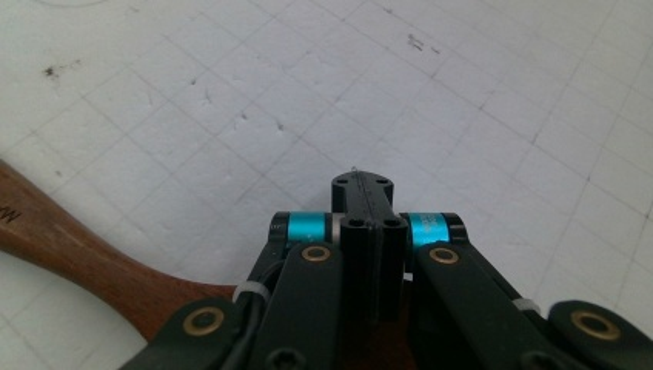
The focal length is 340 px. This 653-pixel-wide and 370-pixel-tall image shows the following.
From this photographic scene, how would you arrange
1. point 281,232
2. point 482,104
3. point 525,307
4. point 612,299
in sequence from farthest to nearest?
1. point 482,104
2. point 612,299
3. point 281,232
4. point 525,307

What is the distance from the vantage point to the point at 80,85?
4.92 inches

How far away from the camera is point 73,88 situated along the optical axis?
12.4 cm

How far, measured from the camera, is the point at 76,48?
0.431 feet

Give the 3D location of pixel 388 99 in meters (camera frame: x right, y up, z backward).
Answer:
(0.025, 0.034, -0.135)

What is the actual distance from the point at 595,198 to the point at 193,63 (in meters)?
0.16

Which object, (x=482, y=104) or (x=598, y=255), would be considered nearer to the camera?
(x=598, y=255)

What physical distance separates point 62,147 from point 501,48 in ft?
0.60

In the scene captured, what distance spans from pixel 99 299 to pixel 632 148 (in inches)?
7.89

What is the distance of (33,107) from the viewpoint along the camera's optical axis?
4.71 inches

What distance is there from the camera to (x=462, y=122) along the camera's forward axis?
0.13 meters

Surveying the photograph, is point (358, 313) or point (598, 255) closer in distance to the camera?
point (358, 313)

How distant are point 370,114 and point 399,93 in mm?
17

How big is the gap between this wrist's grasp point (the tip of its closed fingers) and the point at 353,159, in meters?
0.02

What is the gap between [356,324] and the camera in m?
0.08

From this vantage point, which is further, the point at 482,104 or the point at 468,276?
the point at 482,104

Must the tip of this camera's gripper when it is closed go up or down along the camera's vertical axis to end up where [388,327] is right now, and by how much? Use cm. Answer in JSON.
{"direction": "down", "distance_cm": 2.7}

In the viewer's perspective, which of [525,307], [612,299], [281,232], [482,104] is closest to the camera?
[525,307]

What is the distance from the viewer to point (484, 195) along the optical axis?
122 mm

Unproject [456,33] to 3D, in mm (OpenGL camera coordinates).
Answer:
(60, 70, -153)

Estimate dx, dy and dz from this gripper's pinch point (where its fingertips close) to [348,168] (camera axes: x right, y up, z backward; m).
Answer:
(-0.002, 0.013, -0.008)

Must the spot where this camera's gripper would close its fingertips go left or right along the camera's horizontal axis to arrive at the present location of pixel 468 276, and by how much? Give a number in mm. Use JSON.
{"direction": "right", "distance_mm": 17}

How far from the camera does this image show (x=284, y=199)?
0.12 metres

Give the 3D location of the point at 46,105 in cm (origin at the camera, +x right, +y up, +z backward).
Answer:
(-10.2, 2.9, -12.0)

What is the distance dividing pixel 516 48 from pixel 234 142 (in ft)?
0.44

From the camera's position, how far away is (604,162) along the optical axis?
13.3 cm
